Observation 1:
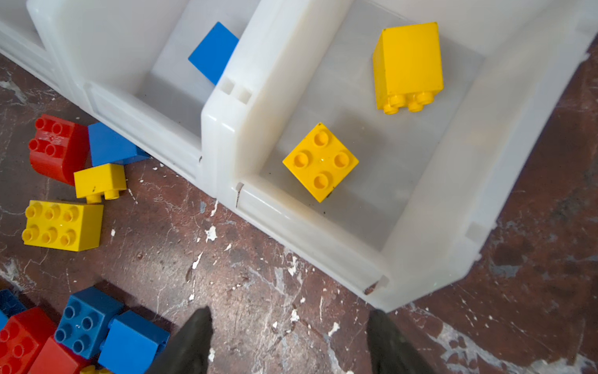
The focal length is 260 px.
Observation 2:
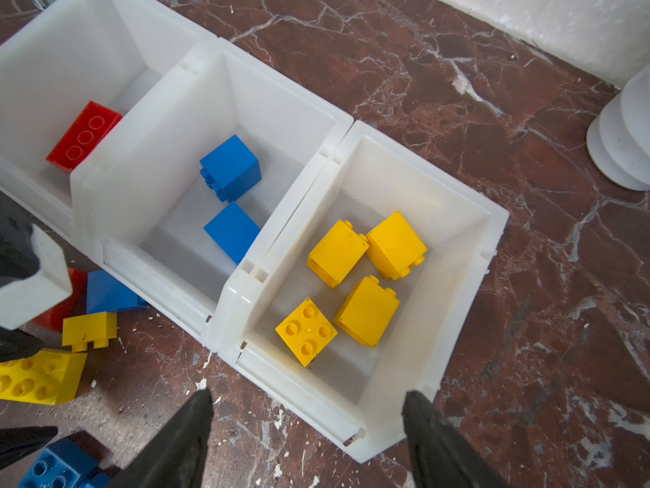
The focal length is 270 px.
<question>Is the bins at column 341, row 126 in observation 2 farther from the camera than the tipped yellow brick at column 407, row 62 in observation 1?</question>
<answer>Yes</answer>
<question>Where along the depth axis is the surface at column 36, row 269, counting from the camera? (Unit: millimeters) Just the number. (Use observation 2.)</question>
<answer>99</answer>
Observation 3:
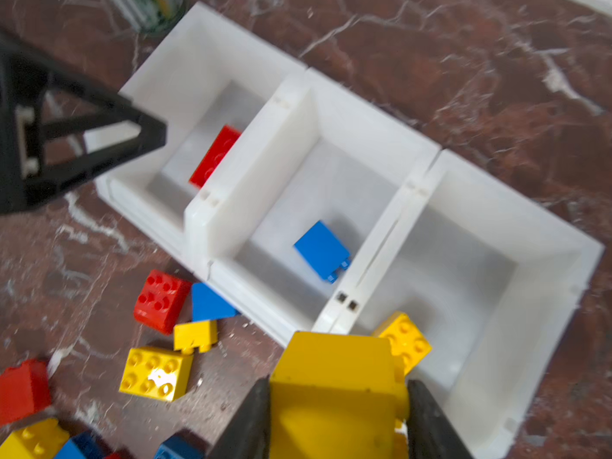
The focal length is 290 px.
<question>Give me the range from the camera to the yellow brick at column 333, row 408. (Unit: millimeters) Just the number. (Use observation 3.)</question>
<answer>82</answer>
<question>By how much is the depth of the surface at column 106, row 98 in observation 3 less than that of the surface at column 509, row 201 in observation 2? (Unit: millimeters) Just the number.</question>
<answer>137</answer>
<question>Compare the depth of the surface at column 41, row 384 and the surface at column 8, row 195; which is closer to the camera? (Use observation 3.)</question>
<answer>surface at column 8, row 195</answer>
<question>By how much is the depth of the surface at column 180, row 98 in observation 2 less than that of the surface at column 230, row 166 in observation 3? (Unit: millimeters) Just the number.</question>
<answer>39</answer>
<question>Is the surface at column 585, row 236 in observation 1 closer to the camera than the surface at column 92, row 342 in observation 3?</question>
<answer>Yes</answer>
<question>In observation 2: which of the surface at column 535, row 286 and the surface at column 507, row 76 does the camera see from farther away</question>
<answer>surface at column 507, row 76</answer>
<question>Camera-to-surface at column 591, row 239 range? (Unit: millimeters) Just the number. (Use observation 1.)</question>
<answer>181</answer>
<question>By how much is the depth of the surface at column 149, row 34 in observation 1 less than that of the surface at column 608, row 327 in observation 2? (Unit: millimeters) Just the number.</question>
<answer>82</answer>
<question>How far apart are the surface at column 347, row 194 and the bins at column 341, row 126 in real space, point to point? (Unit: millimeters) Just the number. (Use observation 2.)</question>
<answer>78</answer>
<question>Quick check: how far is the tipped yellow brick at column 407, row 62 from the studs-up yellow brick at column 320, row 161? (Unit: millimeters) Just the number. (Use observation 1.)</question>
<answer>77</answer>
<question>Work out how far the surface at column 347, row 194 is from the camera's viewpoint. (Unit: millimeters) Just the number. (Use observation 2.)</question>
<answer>267</answer>
